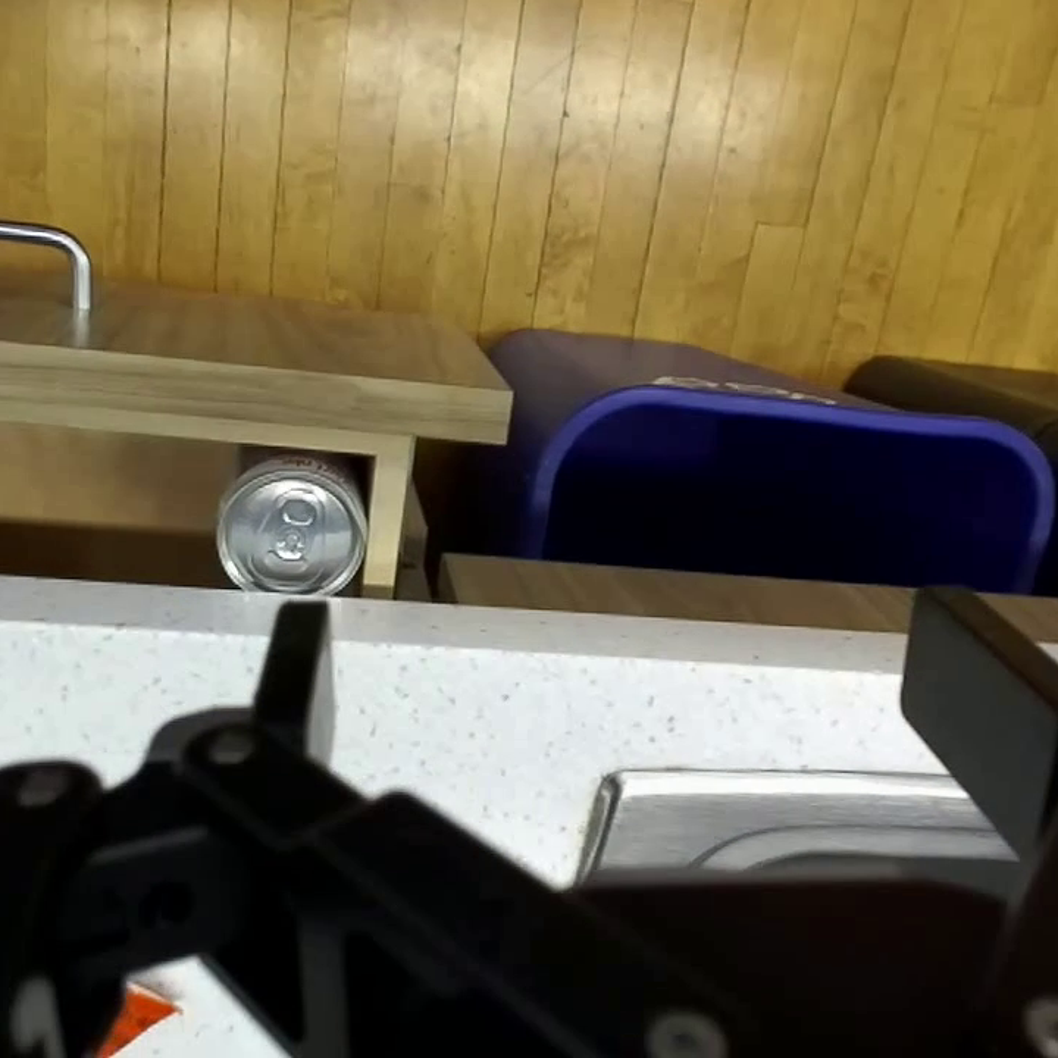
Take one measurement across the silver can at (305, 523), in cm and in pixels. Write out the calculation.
True size: about 5.5 cm
Opposite edges: (219, 516), (367, 529)
Size in pixels = sqrt((367 - 219)^2 + (529 - 516)^2) = 149 px
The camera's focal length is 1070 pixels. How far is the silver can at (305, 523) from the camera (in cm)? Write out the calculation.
Distance = focal length * true size / size in pixels = 1070 * 5.5 / 149 = 39.5 cm
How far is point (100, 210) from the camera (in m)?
1.101
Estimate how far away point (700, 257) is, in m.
1.188
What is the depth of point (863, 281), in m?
1.219
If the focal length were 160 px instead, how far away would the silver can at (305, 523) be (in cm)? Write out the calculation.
Distance = focal length * true size / size in pixels = 160 * 5.5 / 149 = 5.9 cm
